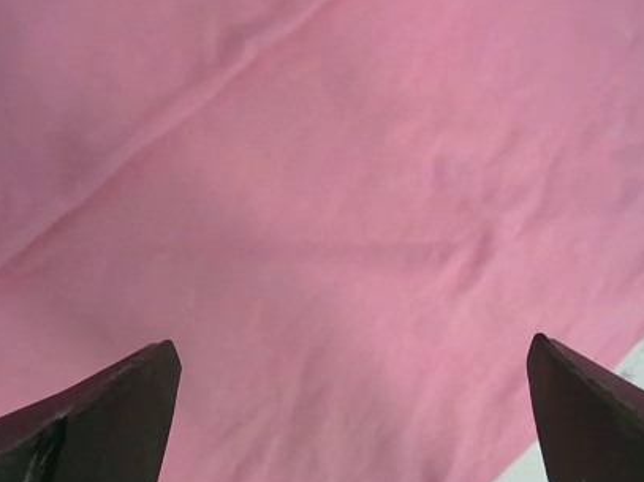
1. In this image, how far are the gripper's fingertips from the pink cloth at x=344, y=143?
110 millimetres
